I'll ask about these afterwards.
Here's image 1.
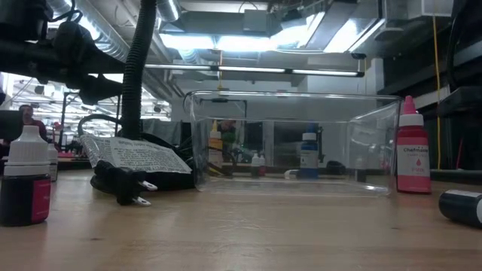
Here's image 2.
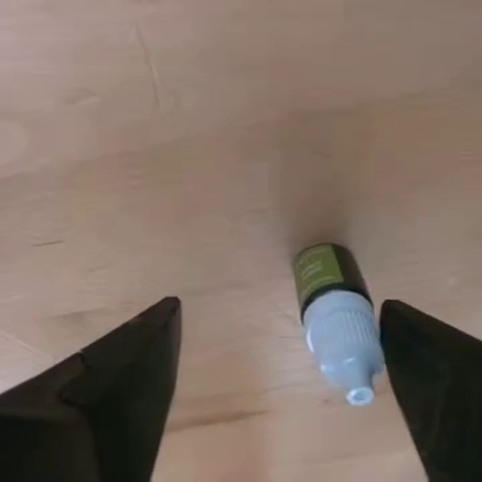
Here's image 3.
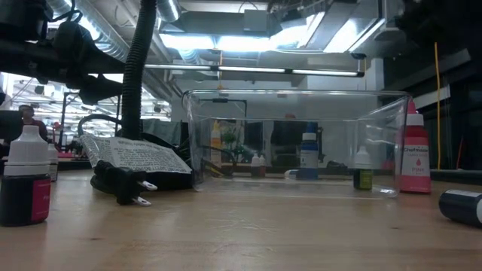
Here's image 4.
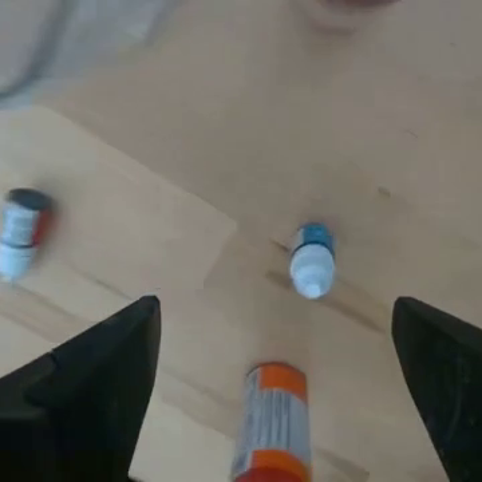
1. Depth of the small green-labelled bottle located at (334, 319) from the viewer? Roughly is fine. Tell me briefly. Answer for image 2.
Its depth is about 10 centimetres.
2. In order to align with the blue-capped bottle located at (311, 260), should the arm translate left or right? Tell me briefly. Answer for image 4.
Right, that's it.
